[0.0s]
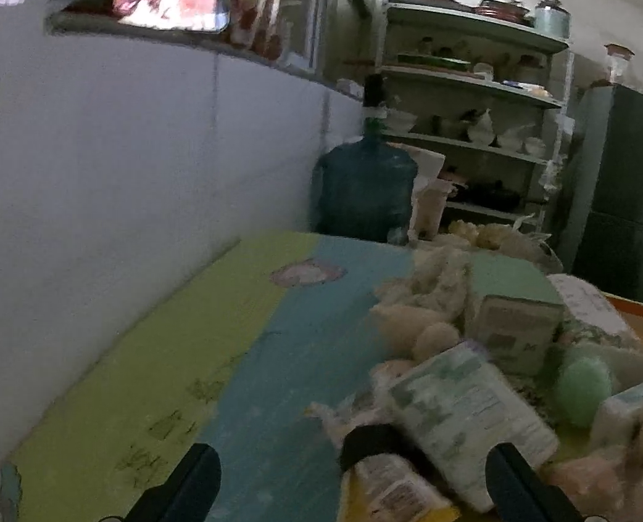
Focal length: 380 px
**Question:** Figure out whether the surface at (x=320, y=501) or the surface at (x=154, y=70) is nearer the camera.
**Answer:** the surface at (x=320, y=501)

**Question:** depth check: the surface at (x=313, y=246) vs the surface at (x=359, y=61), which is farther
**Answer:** the surface at (x=359, y=61)

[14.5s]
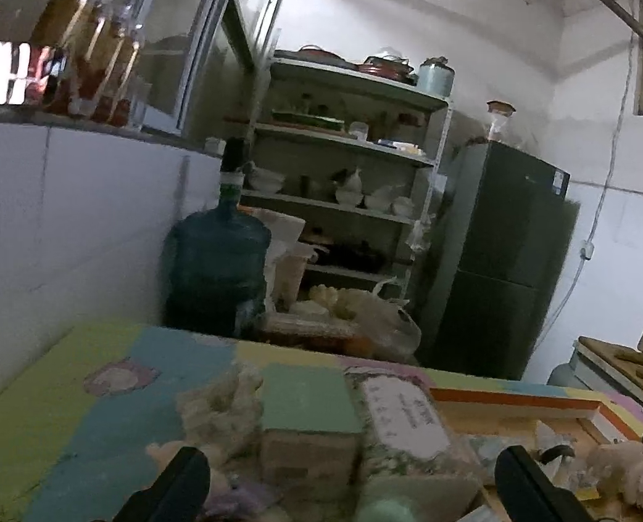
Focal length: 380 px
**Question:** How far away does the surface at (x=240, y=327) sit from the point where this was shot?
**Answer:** 98.7 cm

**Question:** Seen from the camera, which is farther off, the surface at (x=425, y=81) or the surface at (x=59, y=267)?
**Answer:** the surface at (x=425, y=81)

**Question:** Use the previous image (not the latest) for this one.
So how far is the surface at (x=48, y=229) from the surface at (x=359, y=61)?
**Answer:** 199.1 cm

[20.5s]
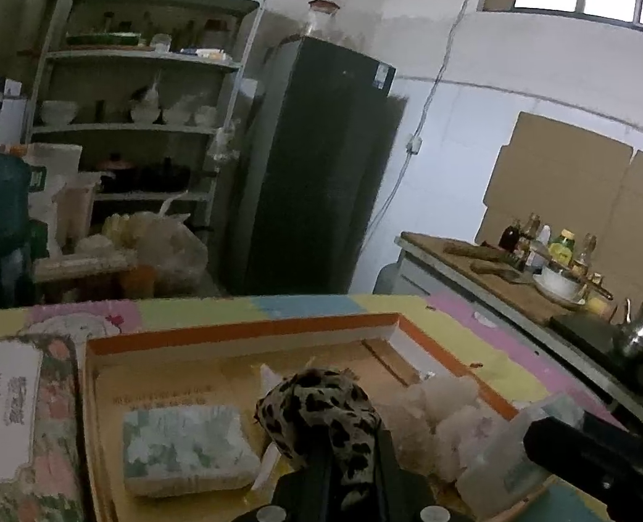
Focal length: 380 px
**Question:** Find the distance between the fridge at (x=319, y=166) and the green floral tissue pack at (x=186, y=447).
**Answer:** 183.1 cm

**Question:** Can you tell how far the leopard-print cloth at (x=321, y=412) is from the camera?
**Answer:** 10.5 cm

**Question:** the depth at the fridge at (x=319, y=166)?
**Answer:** 190.8 cm

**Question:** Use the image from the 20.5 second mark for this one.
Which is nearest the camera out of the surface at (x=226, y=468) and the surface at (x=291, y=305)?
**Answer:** the surface at (x=226, y=468)

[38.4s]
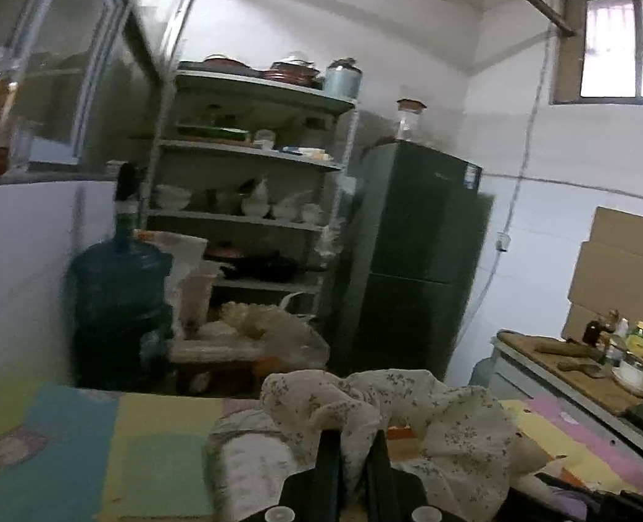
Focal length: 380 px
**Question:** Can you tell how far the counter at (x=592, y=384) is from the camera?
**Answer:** 89.9 cm

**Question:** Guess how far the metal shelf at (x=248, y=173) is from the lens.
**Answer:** 209.0 cm

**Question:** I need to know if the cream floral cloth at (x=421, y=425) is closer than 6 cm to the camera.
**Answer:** no

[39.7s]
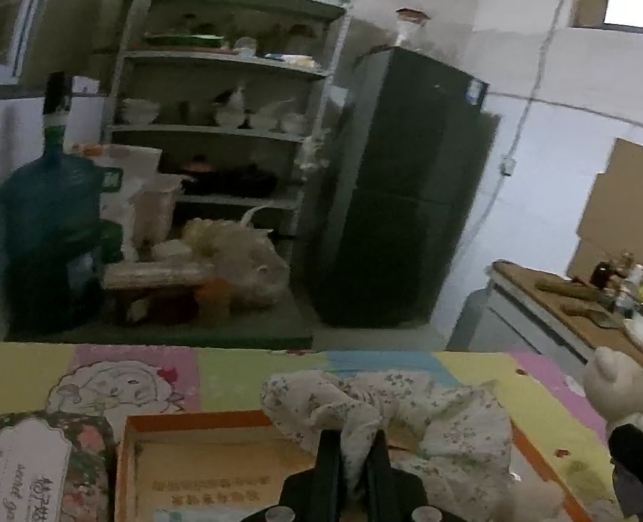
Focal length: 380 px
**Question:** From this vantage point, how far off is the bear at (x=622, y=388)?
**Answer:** 13.2 cm

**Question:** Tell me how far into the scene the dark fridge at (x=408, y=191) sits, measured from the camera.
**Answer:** 183.8 cm

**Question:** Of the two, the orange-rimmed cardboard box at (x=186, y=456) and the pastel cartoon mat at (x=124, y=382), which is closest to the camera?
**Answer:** the orange-rimmed cardboard box

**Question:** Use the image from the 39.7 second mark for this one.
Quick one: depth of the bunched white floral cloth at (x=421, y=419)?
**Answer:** 12.5 cm

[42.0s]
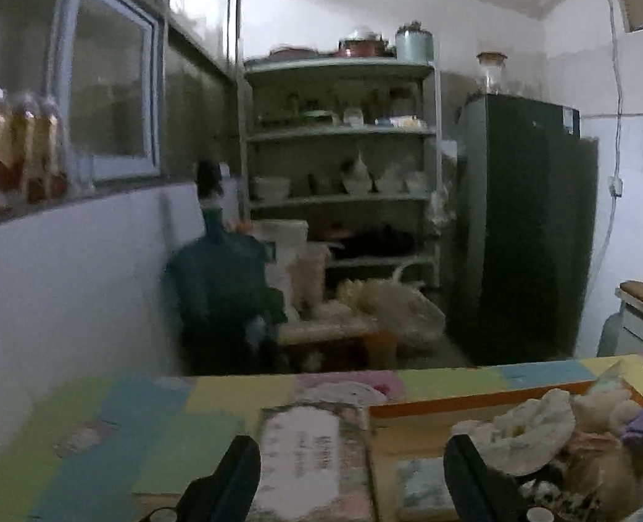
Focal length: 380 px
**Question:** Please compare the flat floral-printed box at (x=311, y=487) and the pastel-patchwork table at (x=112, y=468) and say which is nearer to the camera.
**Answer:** the flat floral-printed box

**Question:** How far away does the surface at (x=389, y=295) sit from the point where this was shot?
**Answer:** 115.7 cm

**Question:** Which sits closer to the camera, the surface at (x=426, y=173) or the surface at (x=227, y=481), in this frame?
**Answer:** the surface at (x=227, y=481)

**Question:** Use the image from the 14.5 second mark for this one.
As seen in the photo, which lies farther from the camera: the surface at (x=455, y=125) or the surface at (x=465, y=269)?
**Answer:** the surface at (x=455, y=125)

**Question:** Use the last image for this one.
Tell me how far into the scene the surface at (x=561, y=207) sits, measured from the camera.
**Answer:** 169.1 cm

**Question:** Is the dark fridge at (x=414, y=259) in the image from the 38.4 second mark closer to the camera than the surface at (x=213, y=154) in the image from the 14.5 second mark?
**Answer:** no

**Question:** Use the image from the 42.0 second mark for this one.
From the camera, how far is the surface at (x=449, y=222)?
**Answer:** 206.7 cm

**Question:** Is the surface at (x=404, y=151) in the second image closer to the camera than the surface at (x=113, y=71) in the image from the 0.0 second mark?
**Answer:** no

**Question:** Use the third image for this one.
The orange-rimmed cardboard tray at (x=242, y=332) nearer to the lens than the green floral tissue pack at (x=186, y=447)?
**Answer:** no

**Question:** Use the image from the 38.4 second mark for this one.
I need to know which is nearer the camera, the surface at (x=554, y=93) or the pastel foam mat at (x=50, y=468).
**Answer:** the pastel foam mat at (x=50, y=468)

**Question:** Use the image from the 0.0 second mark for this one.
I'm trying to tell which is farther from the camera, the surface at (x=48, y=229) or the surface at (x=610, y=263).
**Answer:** the surface at (x=610, y=263)

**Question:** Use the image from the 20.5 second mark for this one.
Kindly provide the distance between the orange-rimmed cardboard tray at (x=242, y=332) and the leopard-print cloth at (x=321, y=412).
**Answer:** 20.2 cm

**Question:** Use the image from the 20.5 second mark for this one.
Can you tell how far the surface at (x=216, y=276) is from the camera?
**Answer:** 218.7 cm

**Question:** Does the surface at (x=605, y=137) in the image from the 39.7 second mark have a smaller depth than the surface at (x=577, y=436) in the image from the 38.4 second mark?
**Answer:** no

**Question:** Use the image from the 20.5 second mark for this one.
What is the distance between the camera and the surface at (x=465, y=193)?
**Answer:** 169.9 cm

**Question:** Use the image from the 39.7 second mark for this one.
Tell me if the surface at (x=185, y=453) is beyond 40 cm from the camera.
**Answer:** no

